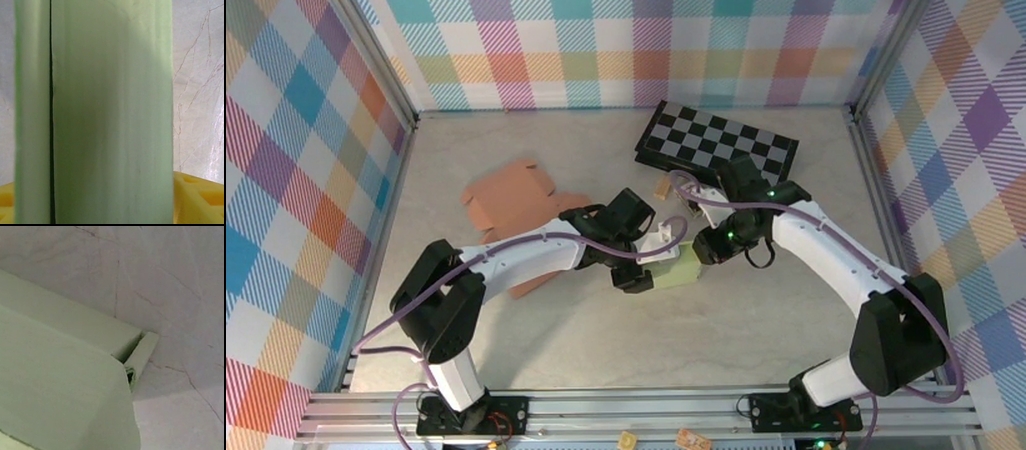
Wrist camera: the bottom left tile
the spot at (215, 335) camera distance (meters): 0.198
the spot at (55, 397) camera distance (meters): 0.078
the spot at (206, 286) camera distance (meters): 0.197
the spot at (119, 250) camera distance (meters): 0.201
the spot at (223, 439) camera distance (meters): 0.202
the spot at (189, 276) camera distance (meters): 0.198
